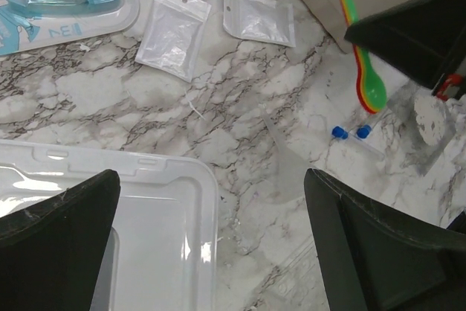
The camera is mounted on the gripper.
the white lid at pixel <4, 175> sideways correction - Left: 165 millimetres.
